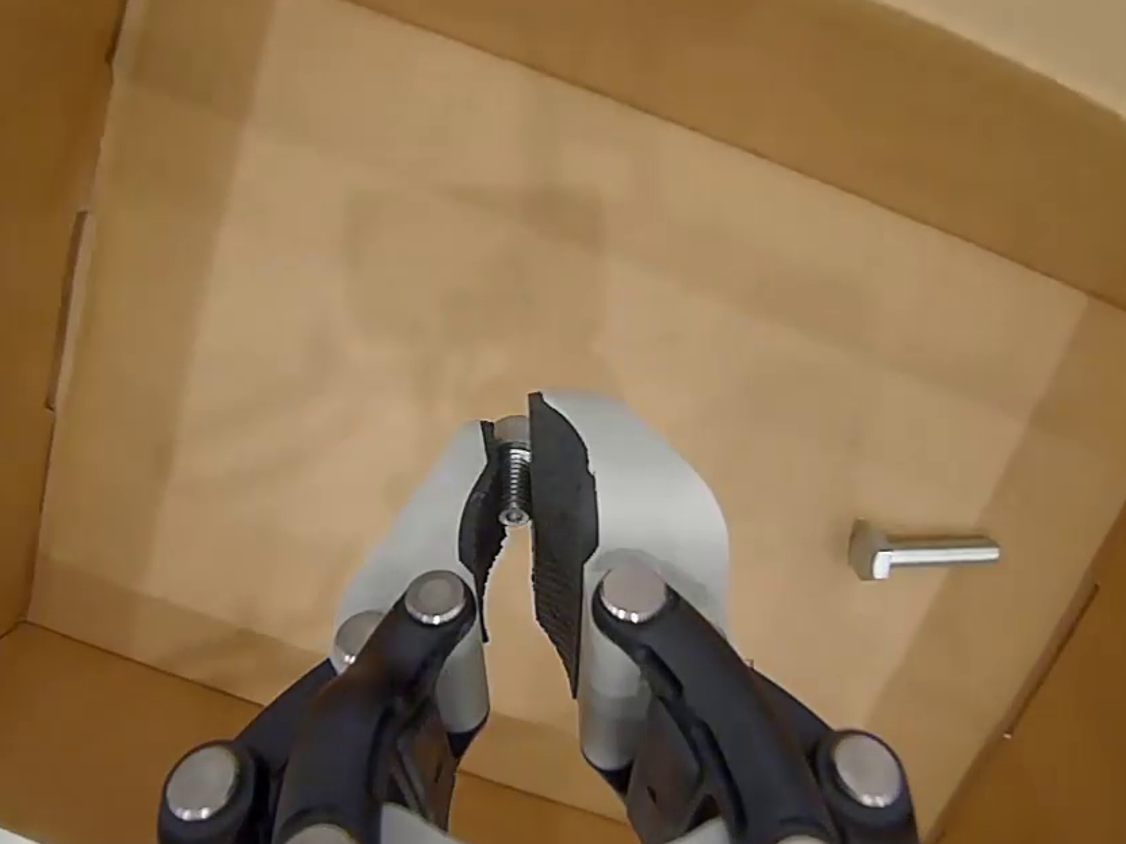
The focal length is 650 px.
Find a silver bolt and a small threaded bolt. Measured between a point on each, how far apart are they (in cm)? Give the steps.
Silver bolt: pixel (925, 555), depth: about 17.5 cm
Small threaded bolt: pixel (512, 472), depth: about 12.4 cm
Difference in the image plane: about 11.3 cm
Depth difference = 17.5 - 12.4 = 5.1 cm
Total distance = sqrt(difference in the image plane^2 + depth difference^2) = sqrt(11.3^2 + 5.1^2) = 12.4 cm
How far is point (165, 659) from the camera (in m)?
0.203
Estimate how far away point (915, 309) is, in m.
0.169
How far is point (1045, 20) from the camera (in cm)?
9.7
